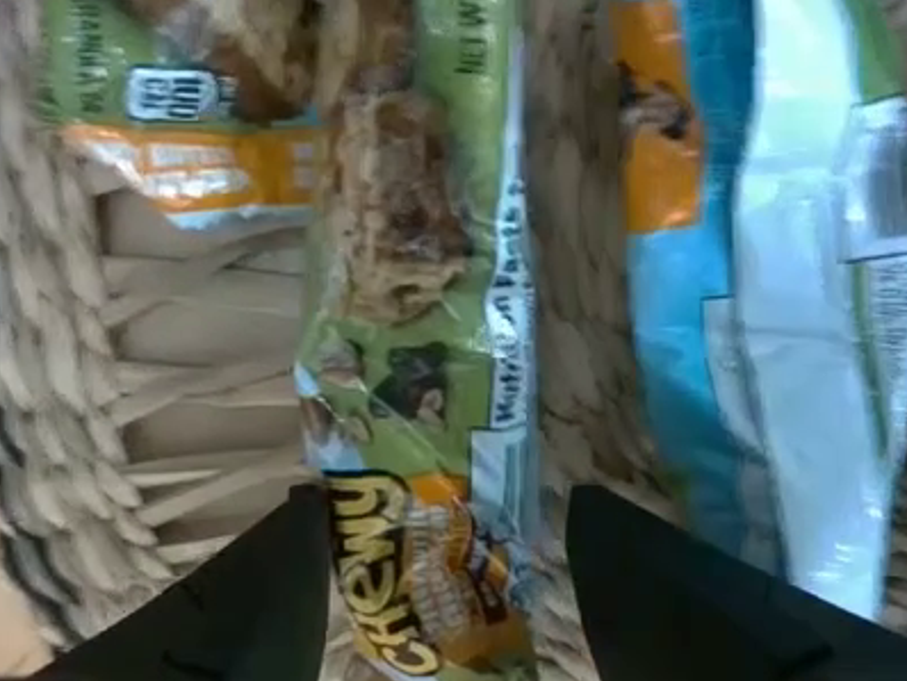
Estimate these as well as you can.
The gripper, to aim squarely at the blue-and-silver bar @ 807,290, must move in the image up.
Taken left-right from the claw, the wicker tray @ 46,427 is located 6.9 cm left.
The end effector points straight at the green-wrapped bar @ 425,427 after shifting 0.6 cm left and 1.9 cm up.
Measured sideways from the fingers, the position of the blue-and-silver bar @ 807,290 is 4.2 cm right.
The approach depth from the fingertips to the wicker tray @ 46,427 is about 1.9 cm.
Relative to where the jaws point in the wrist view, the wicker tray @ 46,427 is 0.7 cm up.
